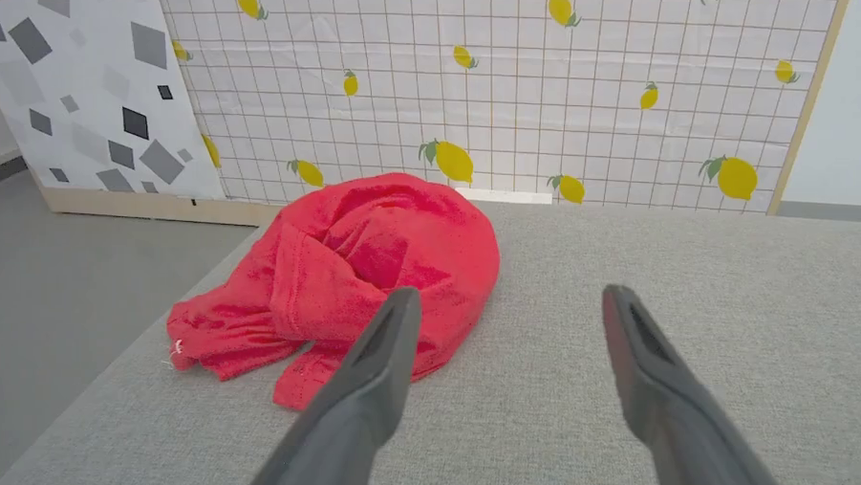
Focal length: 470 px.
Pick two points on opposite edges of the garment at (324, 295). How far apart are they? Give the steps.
Real size ~ 24.2 cm
Endpoints: (169, 336), (497, 250)
Size in pixels = sqrt((497 - 169)**2 + (336 - 250)**2) = 339 px
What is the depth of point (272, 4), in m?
0.853
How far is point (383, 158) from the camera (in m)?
1.005
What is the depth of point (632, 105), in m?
0.886
